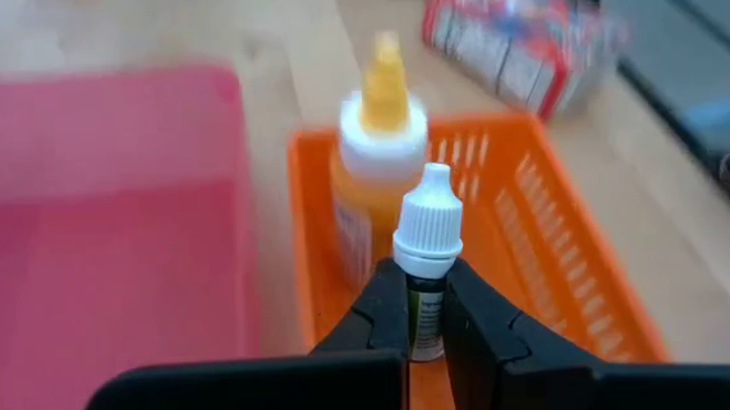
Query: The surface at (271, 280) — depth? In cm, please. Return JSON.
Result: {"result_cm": 20.0}
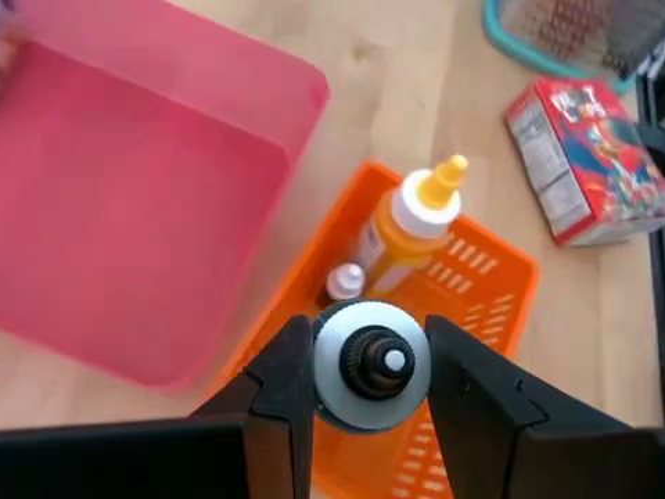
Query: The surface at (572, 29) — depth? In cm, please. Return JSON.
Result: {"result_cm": 37.7}
